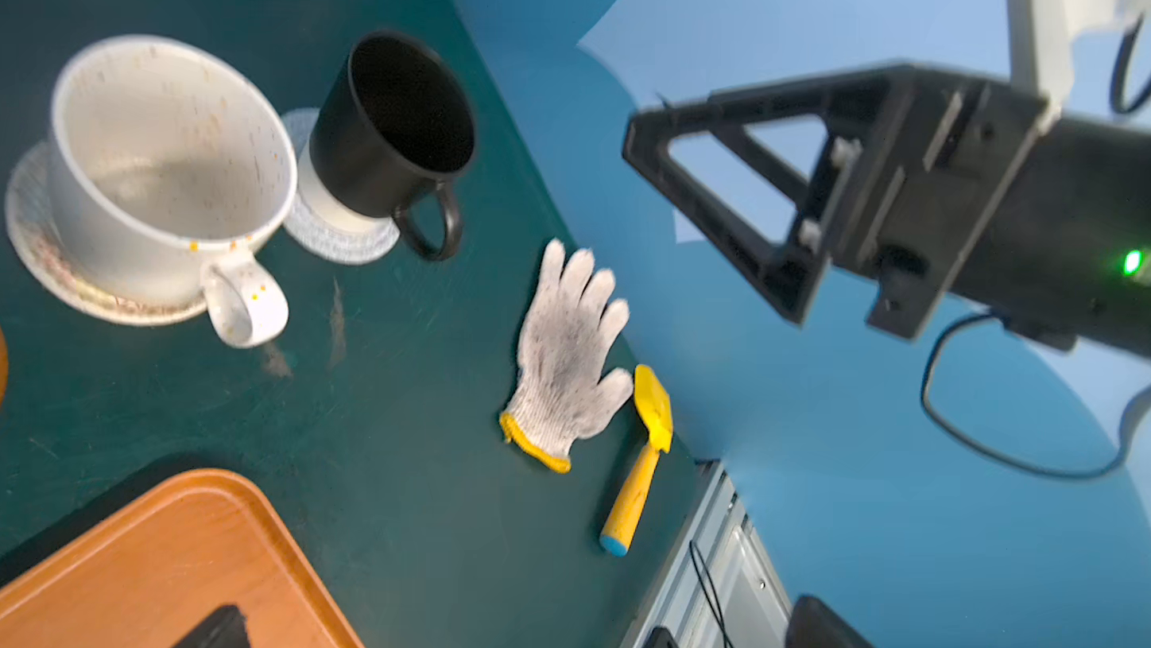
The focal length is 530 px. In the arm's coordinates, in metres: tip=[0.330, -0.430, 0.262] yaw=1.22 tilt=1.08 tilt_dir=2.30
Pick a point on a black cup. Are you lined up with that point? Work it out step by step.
Black cup: at (403, 105)
Where the gripper would land, going straight down: (179, 594)
Gap right in the picture ≈ 0.055 m
Gap up in the picture ≈ 0.269 m
Picture right, in the arm's axes = (cos(yaw), sin(yaw)) = (cos(1.22), sin(1.22)) = (0.344, 0.939)
Picture up, in the arm's axes = (-sin(yaw), cos(yaw)) = (-0.939, 0.344)
Move = gap right × picture right + gap up × picture up = 0.055 × (0.344, 0.939) + 0.269 × (-0.939, 0.344) = (-0.234, 0.144) m
Goal = tip + move = (0.330, -0.430) + (-0.234, 0.144) = (0.096, -0.286) m
Length of the move = √((-0.234)² + 0.144²) = 0.275 m
Lined up (within 0.02 m)? 0.275 ≥ 0.02, so no
